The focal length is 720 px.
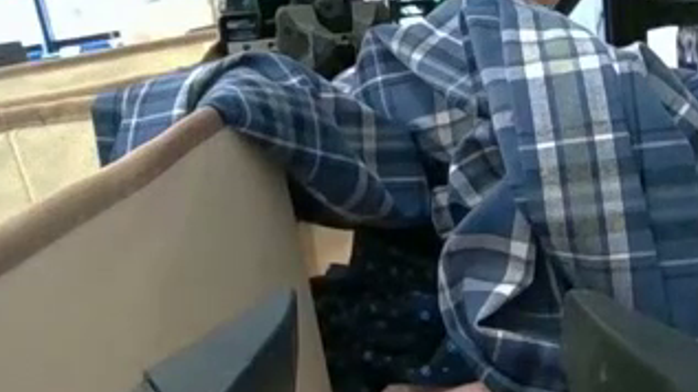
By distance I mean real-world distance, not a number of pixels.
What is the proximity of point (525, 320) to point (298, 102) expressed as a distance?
0.125 metres

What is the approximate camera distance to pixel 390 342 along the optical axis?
343 mm

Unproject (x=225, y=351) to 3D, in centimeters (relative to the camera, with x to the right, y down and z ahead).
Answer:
(-1.4, 1.8, 8.2)

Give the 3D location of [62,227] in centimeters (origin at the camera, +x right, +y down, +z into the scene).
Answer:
(-6.8, 0.8, 17.0)

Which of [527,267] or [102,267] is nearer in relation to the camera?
[102,267]

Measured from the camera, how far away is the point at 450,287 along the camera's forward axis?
28.7 centimetres

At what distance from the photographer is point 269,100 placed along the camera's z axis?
0.271 meters

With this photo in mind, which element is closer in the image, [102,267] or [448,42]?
[102,267]

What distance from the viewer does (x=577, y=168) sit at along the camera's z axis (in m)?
0.279

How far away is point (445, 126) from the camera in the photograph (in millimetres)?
310

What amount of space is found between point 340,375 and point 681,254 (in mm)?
168

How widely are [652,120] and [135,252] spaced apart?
0.208 meters

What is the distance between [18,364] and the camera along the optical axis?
154mm

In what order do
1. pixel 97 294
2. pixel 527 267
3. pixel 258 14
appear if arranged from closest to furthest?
pixel 97 294, pixel 527 267, pixel 258 14

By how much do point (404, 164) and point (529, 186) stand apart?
60 mm

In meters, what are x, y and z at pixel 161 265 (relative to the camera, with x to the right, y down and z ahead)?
(-0.054, 0.020, 0.207)

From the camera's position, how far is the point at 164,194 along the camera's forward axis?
0.210m

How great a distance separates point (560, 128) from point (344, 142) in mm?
88

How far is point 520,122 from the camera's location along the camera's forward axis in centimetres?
28.7

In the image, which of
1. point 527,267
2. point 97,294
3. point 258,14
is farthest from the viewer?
point 258,14

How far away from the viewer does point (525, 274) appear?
274 mm

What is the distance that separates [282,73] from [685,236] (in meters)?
0.173
